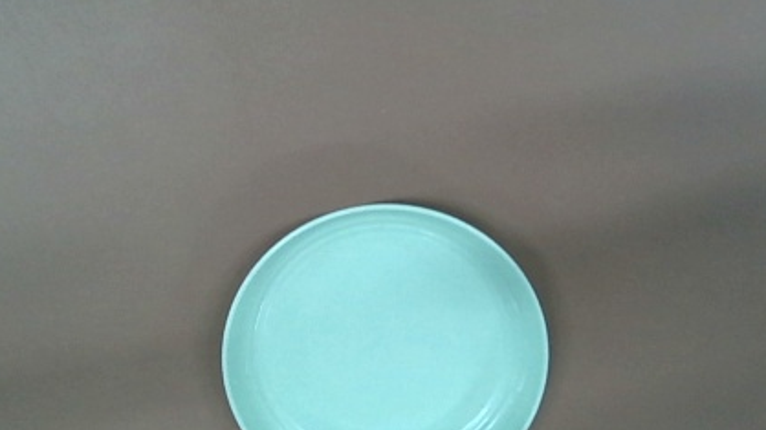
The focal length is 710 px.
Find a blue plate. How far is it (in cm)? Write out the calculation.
Pixel: (387, 339)
Edge pixels: (224, 355), (547, 355)
Span in the image = 547 - 224 = 323 px
Physical span ~ 19.6 cm
Distance from the camera = focal length * physical span / span in the image = 710 * 19.6 / 323 = 43.1 cm
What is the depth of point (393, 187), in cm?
43.1
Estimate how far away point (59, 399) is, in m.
0.460
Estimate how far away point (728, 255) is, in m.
0.441
